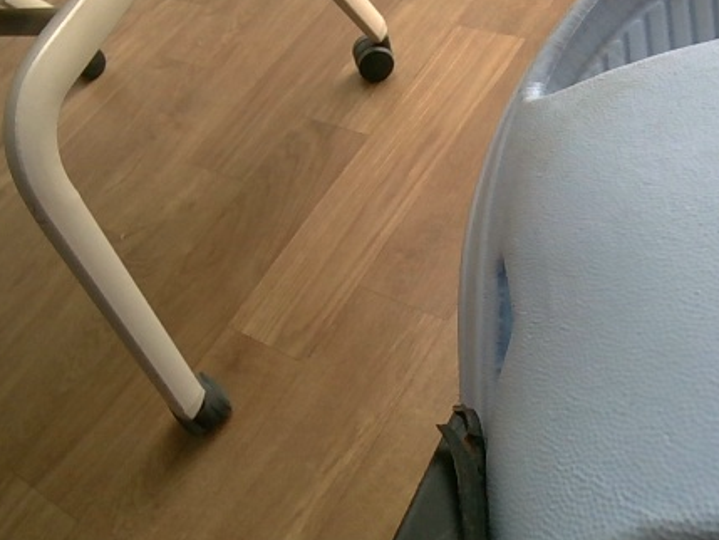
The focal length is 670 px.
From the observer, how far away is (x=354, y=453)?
592 mm

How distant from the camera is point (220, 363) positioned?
0.692 m

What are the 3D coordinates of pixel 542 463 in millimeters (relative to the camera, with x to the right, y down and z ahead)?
(18, 19, 65)

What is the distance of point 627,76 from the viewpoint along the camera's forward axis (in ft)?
0.307

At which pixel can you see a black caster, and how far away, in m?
(374, 61), 0.839 m

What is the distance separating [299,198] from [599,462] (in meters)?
0.737

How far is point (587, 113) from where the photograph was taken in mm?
92

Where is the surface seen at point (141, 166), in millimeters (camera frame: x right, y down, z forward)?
(-281, -134, 904)

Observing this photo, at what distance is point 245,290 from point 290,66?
36.1 centimetres

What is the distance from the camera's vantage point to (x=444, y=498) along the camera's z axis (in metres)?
0.071

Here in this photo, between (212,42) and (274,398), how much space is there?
1.983 ft

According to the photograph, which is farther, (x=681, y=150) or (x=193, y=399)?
(x=193, y=399)

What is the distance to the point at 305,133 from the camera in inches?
33.24

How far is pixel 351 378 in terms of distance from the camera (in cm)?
63.5

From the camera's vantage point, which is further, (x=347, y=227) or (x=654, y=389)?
(x=347, y=227)

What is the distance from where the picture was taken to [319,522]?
570 mm

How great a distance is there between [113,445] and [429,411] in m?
0.321

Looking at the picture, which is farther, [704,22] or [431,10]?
[431,10]

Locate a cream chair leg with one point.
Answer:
(79,210)
